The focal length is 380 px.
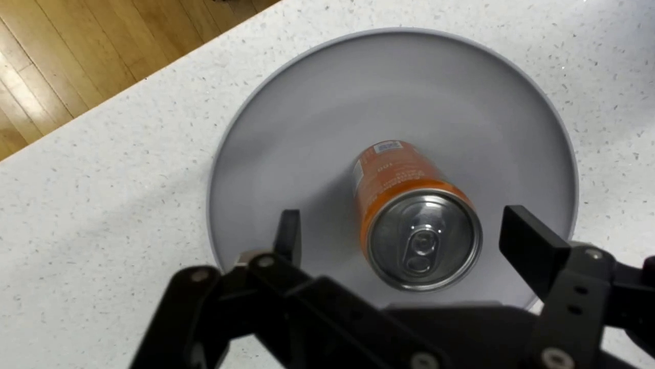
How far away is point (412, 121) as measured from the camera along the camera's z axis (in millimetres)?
258

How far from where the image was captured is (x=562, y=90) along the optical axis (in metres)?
0.26

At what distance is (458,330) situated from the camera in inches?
3.51

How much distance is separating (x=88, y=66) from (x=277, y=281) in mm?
1233

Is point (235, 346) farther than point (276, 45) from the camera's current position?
Yes

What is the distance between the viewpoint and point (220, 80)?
0.25 m

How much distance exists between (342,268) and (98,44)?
110.7 centimetres

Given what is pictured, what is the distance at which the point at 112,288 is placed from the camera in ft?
0.97

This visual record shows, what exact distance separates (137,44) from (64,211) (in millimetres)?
944

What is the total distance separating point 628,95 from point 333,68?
0.660 feet

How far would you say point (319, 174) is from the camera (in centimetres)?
26.9

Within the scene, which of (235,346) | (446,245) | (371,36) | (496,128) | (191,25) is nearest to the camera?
(446,245)

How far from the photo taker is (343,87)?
24.9 centimetres

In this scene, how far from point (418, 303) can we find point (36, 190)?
0.30 m

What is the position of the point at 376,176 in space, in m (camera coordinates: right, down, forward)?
(0.024, -0.004, 0.193)

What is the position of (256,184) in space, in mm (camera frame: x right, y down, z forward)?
(-53, 0, 268)

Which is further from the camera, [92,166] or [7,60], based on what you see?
[7,60]

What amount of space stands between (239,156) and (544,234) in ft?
0.63

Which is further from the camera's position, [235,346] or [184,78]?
[235,346]

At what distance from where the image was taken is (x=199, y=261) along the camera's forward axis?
29.0 centimetres

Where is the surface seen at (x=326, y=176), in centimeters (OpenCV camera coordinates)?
(-0.2, -0.6, 26.9)

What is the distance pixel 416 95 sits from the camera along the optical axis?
0.829 ft

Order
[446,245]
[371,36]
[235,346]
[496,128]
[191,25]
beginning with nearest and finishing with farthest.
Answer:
[446,245]
[371,36]
[496,128]
[235,346]
[191,25]
